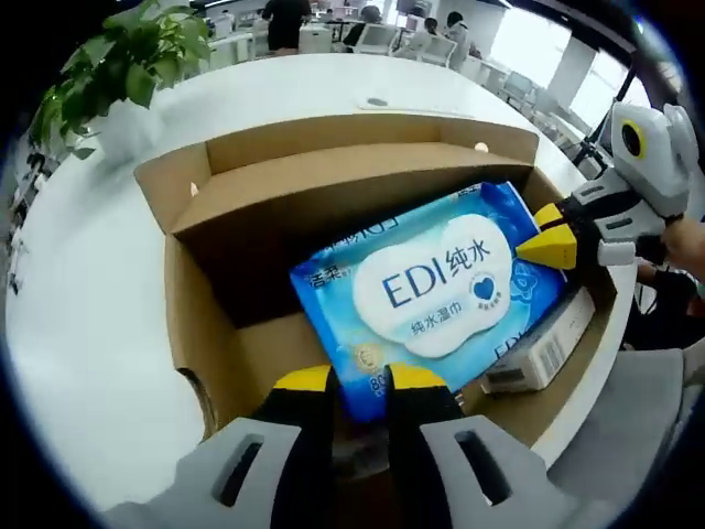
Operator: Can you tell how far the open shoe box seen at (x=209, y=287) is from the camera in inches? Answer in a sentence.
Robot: Seen from the camera, the open shoe box seen at (x=209, y=287) lies at a depth of 4.4 inches.
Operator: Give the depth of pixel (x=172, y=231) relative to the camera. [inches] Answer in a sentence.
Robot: Pixel (x=172, y=231) sits 3.2 inches from the camera.
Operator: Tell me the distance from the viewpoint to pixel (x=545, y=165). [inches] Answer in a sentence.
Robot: From the viewpoint of this photo, pixel (x=545, y=165) is 15.3 inches away.
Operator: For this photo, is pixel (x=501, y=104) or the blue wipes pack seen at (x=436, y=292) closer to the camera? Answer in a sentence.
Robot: Comparing pixel (x=501, y=104) and the blue wipes pack seen at (x=436, y=292), the smaller distance from the camera belongs to the blue wipes pack seen at (x=436, y=292).
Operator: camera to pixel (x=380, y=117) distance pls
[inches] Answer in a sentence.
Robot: Pixel (x=380, y=117) appears at a camera distance of 9.4 inches.
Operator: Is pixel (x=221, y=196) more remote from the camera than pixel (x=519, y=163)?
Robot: Nope.
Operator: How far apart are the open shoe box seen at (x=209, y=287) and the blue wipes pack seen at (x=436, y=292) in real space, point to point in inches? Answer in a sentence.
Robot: The direct distance between the open shoe box seen at (x=209, y=287) and the blue wipes pack seen at (x=436, y=292) works out to 5.1 inches.
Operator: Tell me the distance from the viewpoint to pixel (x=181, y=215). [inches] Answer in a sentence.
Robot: Looking through the camera, pixel (x=181, y=215) is about 3.8 inches away.
